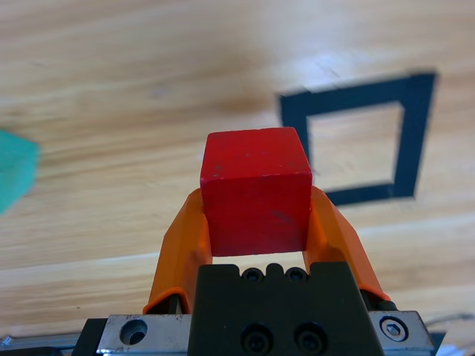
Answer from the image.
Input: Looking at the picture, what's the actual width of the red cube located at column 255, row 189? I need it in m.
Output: 0.04 meters
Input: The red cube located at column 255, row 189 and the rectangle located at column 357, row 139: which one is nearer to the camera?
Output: the red cube
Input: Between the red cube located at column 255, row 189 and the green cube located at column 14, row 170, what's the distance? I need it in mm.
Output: 178 millimeters
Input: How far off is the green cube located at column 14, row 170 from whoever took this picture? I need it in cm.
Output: 19 centimeters
